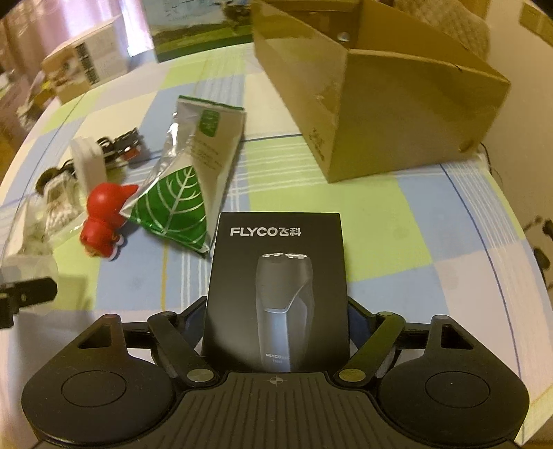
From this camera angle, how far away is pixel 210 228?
0.20 meters

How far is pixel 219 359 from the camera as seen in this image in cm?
10.9

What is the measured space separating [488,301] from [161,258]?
29.3 cm

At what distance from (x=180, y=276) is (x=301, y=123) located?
0.20 meters

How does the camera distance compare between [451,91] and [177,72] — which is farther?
[177,72]

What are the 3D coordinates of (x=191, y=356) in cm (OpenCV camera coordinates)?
(-2.4, 3.3, 6.6)

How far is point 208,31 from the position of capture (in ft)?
1.25

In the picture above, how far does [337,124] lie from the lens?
176 mm

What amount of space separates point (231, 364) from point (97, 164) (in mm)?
236

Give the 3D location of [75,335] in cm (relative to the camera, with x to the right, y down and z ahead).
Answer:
(-17.5, 8.4, 16.5)

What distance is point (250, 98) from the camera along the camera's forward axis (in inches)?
12.27

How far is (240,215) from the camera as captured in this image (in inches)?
5.86

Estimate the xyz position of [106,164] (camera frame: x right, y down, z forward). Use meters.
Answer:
(-0.201, -0.089, 0.251)

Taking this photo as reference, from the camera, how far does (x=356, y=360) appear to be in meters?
0.06

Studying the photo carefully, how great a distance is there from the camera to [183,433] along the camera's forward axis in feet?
0.12

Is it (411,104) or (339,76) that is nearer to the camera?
(339,76)

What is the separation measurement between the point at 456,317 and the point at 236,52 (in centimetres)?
53.9

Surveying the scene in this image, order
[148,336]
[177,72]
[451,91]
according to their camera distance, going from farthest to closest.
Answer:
[177,72] → [451,91] → [148,336]

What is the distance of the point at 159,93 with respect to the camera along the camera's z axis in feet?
1.11

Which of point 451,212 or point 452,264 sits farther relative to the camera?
point 451,212

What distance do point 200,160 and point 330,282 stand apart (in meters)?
0.15

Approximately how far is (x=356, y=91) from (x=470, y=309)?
0.20 meters

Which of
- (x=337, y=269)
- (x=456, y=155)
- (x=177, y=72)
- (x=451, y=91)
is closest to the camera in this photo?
(x=337, y=269)
